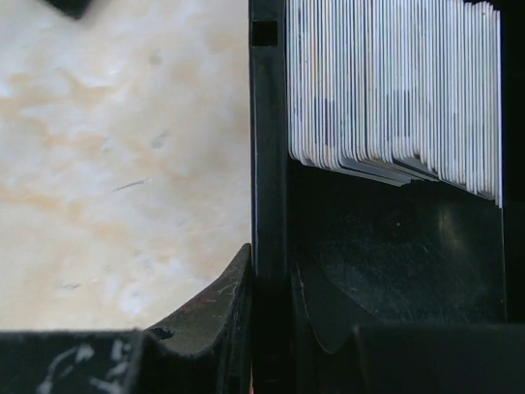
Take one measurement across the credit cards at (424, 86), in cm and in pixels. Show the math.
Actual size ~ 5.6 cm
Endpoints: (288, 88), (500, 86)
Size in pixels = sqrt((500 - 288)**2 + (88 - 86)**2) = 212 px
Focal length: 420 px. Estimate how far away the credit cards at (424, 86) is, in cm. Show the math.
Depth = focal length * actual size / size in pixels = 420 * 5.6 / 212 = 11.1 cm
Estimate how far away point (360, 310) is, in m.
0.087
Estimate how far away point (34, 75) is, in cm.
19.3
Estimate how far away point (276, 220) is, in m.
0.111
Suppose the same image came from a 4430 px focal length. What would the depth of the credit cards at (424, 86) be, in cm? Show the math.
Depth = focal length * actual size / size in pixels = 4430 * 5.6 / 212 = 117.0 cm
